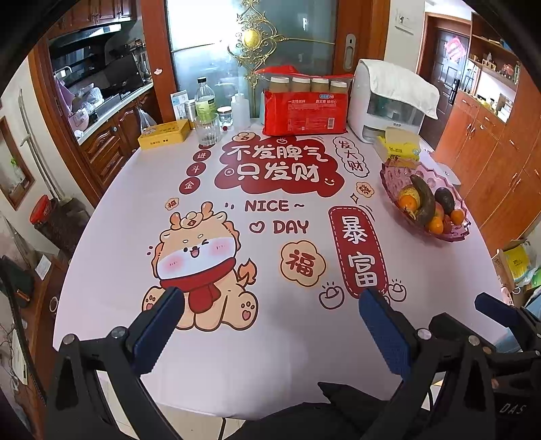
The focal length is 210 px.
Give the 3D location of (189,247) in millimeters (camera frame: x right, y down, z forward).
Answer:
(-154, 34, 383)

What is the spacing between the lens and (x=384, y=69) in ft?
1.35

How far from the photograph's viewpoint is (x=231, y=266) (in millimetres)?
359

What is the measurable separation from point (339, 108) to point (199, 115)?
1.568ft

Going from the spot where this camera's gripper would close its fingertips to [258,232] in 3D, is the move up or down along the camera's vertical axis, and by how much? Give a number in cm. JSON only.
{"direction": "up", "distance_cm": 3.0}

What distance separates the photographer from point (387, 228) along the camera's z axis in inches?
16.05

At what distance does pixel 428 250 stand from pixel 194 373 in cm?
51.7

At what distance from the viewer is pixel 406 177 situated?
0.47 meters

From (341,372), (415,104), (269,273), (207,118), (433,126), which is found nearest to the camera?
(341,372)

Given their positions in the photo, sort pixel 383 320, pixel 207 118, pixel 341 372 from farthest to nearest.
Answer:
pixel 207 118, pixel 341 372, pixel 383 320

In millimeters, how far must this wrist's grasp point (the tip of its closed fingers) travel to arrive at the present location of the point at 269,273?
224

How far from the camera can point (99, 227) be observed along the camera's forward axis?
0.41 metres

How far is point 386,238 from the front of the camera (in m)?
0.39

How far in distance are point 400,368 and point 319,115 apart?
0.68m

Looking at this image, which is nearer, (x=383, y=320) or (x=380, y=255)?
(x=383, y=320)

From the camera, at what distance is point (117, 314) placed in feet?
0.95

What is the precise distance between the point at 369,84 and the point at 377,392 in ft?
2.39

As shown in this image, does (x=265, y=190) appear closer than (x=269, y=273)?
No

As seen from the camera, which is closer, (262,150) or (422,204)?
(422,204)

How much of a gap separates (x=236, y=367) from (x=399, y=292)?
309mm

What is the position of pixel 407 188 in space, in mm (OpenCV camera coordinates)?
(328, -99, 408)

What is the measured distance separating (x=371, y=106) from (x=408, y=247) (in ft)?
1.46

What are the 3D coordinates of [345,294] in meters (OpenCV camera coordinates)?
(0.130, 0.110, 0.325)

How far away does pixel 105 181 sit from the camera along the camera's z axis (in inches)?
45.97

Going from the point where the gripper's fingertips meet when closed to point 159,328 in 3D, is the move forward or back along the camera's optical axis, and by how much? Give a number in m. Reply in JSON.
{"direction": "back", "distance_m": 0.051}

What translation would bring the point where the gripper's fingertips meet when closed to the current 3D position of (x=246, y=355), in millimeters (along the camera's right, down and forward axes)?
(-34, 151, 137)

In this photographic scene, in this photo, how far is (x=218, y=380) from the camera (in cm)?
24.1
